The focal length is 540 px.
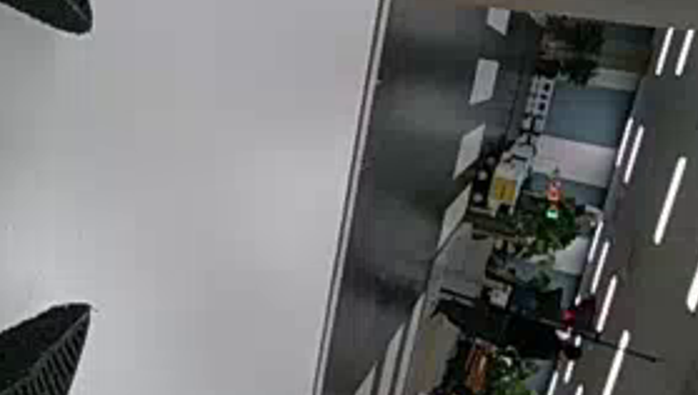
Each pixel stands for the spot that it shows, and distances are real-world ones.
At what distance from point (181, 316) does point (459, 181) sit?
6.982m

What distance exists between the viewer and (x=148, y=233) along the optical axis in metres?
0.280

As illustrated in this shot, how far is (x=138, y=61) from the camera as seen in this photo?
241 millimetres

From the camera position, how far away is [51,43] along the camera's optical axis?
7.70 inches

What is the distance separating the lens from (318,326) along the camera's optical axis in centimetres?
59.6

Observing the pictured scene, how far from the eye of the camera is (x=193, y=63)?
278mm

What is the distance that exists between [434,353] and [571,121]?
6.586m

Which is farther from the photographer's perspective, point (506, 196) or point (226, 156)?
point (506, 196)

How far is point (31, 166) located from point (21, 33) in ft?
0.167

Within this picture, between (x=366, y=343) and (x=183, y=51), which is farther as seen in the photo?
(x=366, y=343)

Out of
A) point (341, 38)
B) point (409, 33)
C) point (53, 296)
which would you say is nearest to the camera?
point (53, 296)

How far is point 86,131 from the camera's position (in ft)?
0.730

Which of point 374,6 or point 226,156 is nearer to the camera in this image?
point 226,156

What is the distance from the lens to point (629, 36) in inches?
462.50

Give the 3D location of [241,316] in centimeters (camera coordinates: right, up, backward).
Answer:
(-8.2, -9.0, -41.1)

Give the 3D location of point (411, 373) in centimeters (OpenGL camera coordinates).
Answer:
(72.9, -211.0, -669.9)

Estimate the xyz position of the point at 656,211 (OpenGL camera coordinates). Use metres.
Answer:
(4.613, -0.194, -8.544)

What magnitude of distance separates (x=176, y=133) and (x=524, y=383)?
38.318 ft

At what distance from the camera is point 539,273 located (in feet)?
30.718

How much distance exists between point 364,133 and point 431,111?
1.722 m

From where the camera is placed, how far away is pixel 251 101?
0.342 m

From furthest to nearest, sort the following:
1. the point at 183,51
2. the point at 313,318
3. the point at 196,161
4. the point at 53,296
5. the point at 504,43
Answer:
the point at 504,43 → the point at 313,318 → the point at 196,161 → the point at 183,51 → the point at 53,296

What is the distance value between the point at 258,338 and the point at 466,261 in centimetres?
865.5
